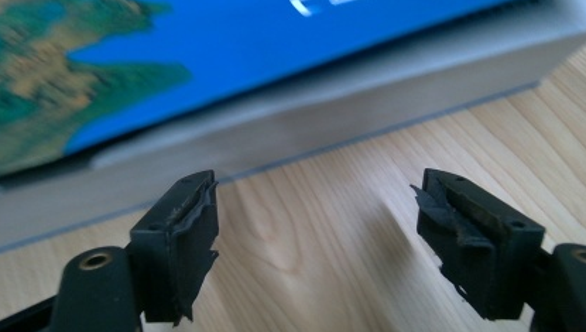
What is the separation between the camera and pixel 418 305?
0.341 ft

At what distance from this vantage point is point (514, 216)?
0.213 feet

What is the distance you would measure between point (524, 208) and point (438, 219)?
0.065m

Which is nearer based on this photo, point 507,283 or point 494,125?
point 507,283

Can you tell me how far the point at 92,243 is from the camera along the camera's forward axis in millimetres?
106

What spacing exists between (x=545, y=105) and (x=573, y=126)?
14mm

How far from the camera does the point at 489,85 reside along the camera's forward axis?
0.434 ft

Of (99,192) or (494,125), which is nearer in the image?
(99,192)

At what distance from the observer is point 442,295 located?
0.346 ft

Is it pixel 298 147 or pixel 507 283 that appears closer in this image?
pixel 507 283

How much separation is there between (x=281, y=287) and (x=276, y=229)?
0.020 m

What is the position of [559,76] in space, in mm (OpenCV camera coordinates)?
(122, -41, 141)

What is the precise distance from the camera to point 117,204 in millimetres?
105

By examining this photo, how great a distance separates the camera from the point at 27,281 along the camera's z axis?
0.101 metres

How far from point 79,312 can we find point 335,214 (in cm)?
8.2

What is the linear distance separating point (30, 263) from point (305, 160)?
10.3cm

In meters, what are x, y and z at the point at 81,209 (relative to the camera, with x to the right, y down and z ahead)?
(-0.077, 0.016, 0.109)

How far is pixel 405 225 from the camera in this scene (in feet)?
0.373

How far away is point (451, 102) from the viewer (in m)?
0.131

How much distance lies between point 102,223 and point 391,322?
0.106 metres

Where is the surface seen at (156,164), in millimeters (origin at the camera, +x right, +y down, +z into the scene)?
(-48, 0, 106)

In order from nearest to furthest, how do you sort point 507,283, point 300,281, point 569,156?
point 507,283, point 300,281, point 569,156

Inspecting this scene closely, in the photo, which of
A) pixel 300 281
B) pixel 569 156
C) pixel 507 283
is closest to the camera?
pixel 507 283
